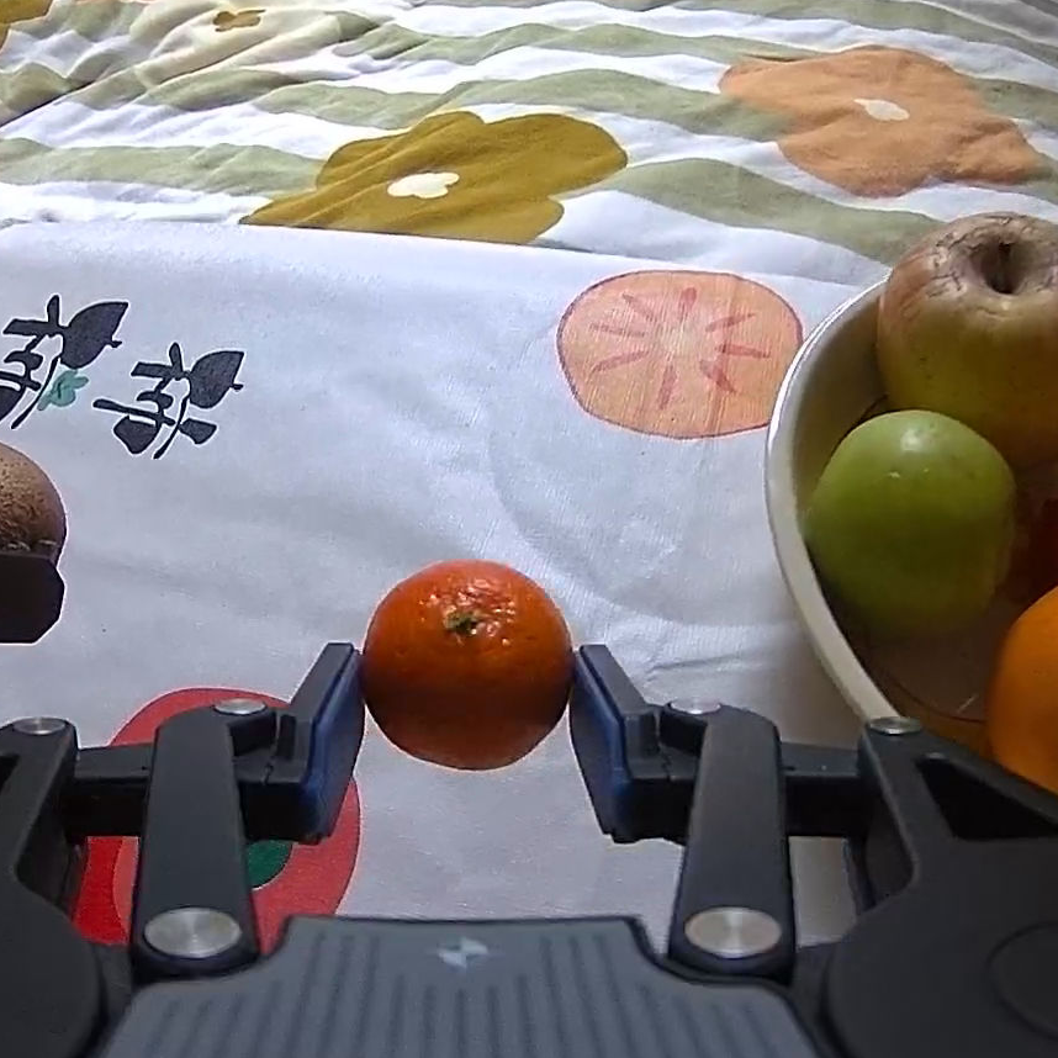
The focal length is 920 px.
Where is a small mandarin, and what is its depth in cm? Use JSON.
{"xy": [469, 662], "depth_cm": 12.8}
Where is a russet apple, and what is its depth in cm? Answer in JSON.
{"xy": [996, 333], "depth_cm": 19.6}
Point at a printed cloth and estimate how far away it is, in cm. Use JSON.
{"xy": [324, 456], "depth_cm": 27.8}
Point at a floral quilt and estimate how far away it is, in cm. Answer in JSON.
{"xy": [448, 62], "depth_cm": 86.4}
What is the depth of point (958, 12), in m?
0.826
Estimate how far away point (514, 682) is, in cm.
12.9
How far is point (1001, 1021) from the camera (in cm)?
4.2
